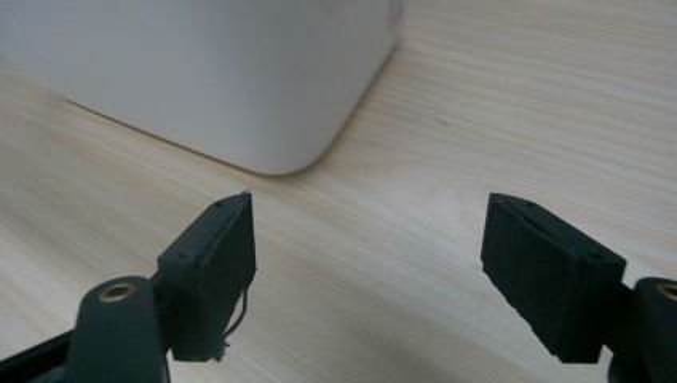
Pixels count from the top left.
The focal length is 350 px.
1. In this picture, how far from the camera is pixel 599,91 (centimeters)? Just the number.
20.8
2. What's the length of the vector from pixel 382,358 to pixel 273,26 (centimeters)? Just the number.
13.5
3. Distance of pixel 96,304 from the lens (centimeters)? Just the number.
5.9
